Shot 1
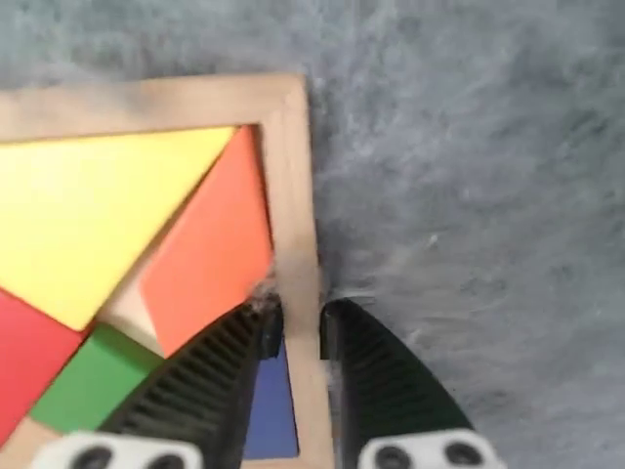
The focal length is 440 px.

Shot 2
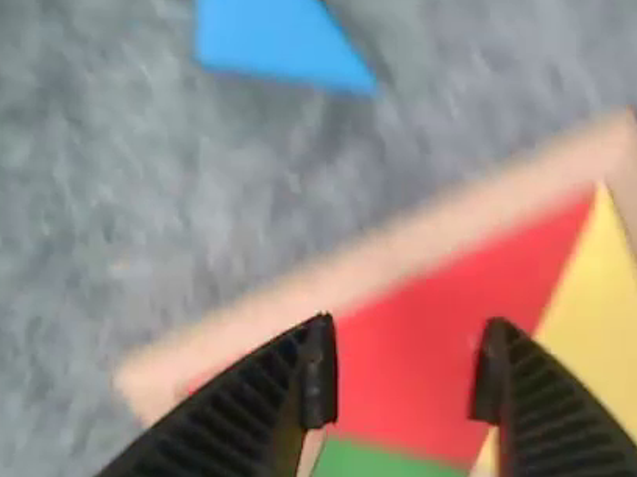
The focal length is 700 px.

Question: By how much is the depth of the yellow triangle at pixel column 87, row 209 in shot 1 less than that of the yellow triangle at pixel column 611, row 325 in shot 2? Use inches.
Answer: 1.4 inches

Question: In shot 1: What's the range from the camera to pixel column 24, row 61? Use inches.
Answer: roughly 4.1 inches

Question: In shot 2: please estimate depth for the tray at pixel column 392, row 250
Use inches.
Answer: roughly 6.0 inches

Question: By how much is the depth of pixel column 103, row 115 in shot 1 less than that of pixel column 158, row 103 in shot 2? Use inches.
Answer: 1.5 inches

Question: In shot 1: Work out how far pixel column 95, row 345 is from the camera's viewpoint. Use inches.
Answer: roughly 5.6 inches

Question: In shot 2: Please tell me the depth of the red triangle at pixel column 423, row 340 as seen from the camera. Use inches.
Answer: roughly 6.3 inches

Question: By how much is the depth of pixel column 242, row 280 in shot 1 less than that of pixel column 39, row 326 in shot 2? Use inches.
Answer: 1.4 inches

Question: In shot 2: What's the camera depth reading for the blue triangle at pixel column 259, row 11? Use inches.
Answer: roughly 5.3 inches

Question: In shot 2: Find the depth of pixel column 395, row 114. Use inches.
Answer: roughly 5.8 inches

